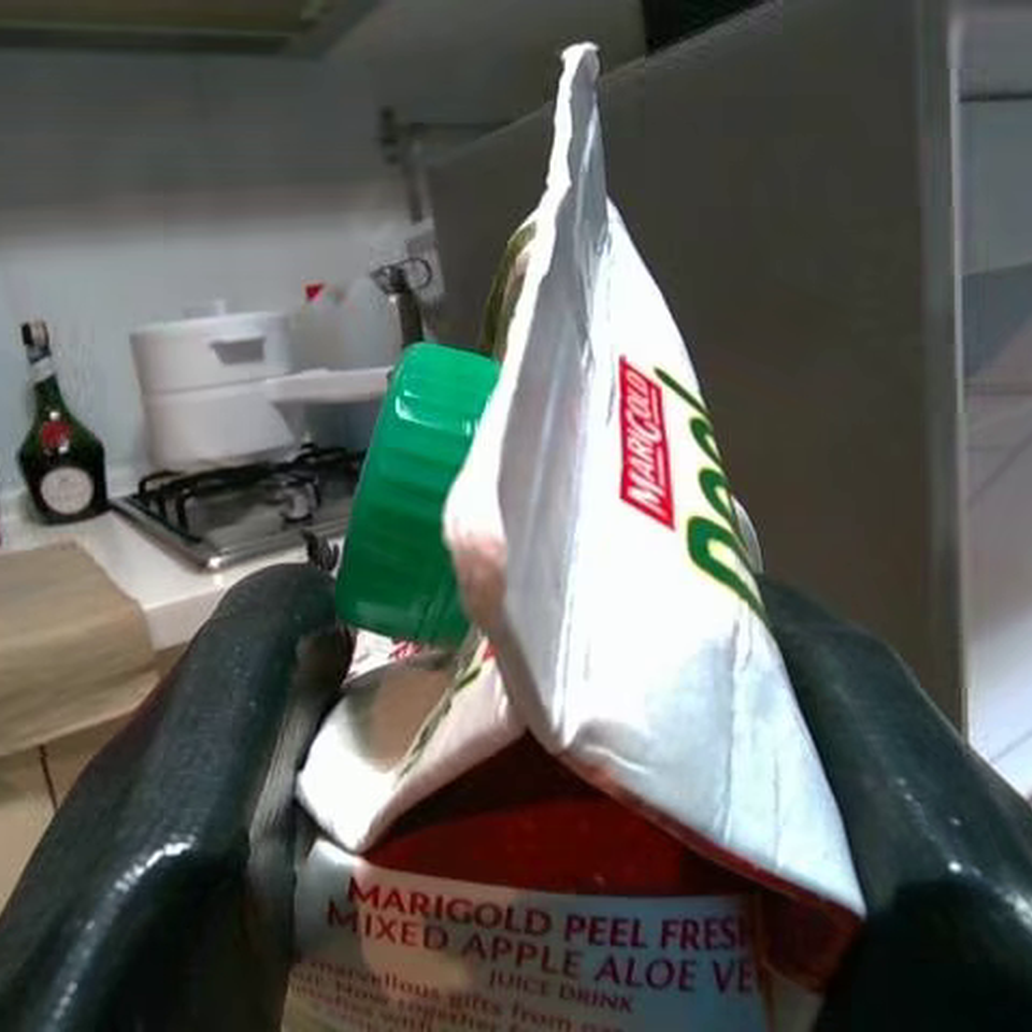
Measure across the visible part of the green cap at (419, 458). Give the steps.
Physical size ≈ 3.0 cm
Edge pixels: (398, 637), (433, 345)
Apparent size = √((433 - 398)² + (637 - 345)²) = 294 px
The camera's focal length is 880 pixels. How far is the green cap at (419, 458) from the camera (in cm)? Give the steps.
Distance from the camera = focal length × physical size / apparent size = 880 × 3.0 / 294 = 9.0 cm
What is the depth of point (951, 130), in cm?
37.8
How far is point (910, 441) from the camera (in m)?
0.411
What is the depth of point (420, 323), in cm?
108.4
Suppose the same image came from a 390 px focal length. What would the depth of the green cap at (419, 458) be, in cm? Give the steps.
Distance from the camera = focal length × physical size / apparent size = 390 × 3.0 / 294 = 4.0 cm
